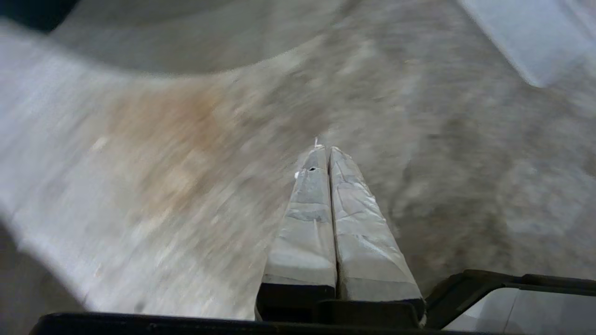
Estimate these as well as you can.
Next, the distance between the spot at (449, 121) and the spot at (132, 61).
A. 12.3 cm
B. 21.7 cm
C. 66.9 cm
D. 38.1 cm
C

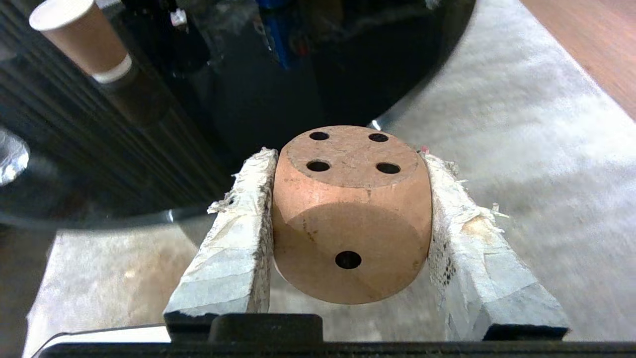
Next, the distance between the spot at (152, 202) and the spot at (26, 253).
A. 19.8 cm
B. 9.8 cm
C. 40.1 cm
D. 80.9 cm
D

